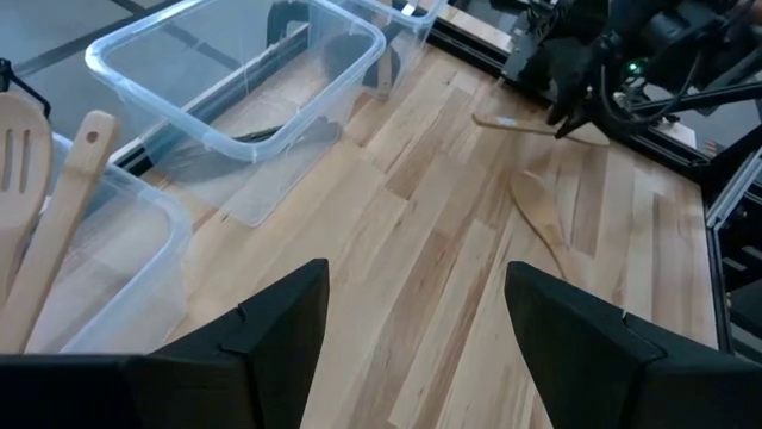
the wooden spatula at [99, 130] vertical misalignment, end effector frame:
2.3 cm up
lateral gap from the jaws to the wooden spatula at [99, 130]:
20.4 cm left
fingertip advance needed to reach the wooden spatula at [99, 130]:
16.6 cm
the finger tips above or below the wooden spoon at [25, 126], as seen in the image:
below
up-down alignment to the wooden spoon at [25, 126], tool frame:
2.5 cm up
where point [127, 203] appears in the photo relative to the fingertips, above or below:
above
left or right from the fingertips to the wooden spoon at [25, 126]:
left
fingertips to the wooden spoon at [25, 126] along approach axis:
16.7 cm
